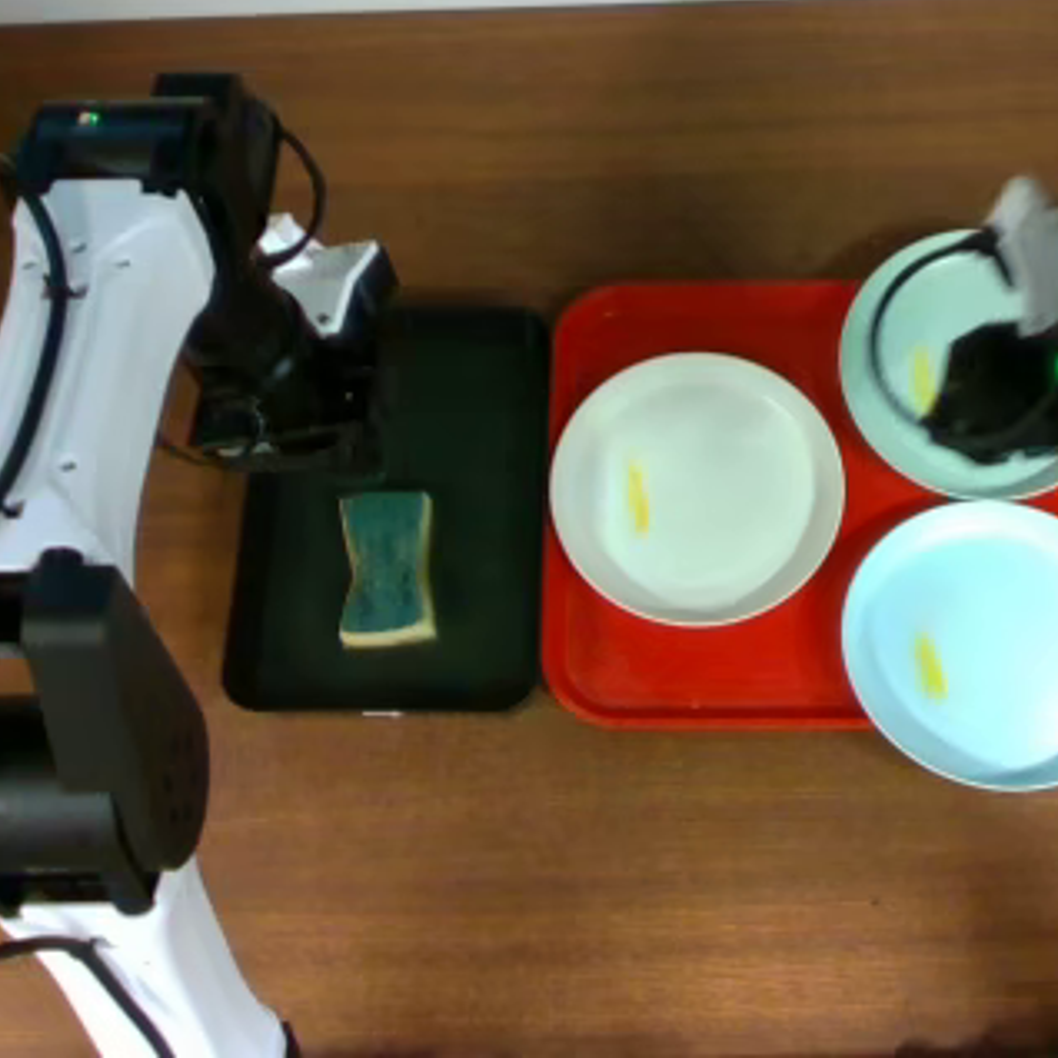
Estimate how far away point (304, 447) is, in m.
0.754
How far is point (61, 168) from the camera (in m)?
0.584
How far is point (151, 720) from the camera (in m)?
0.495
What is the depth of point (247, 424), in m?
0.741
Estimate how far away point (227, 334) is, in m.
0.679
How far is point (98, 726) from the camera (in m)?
0.476
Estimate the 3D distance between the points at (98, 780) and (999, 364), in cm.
44.7
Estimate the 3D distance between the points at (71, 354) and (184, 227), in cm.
7.6
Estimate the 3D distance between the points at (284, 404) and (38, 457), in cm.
22.4
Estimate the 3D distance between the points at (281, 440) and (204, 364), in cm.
6.4
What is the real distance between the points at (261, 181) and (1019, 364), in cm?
37.1
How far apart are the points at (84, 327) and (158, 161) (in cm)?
8.5
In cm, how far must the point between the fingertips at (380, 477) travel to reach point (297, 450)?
8.6
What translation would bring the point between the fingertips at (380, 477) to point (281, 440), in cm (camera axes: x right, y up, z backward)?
-3.0, 1.9, 9.4
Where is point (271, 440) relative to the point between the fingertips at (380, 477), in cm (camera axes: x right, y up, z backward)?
-3.5, 1.9, 9.3
